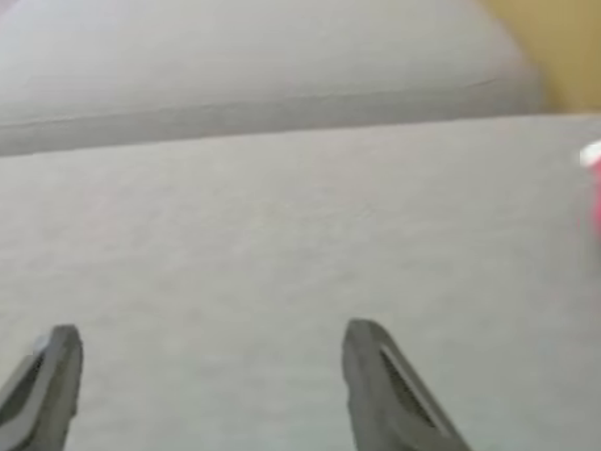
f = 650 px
For this image, determine the depth of the spot at pixel x=211, y=208. Answer in cm. A rough figure will do.
Answer: 29
Camera distance of the spot at pixel x=326, y=191 in cm? A rough figure will do.
Answer: 30
Could you estimate how far the spot at pixel x=410, y=69 is from the camera in cm? A rough figure will do.
Answer: 54
From where this photo was taken, how far away is the spot at pixel x=422, y=30 in cm? A rough figure will do.
Answer: 59
Not the pixel distance, the real one: how far is the spot at pixel x=330, y=113 from the spot at pixel x=213, y=172 in cm? A rough figure will do.
Answer: 22
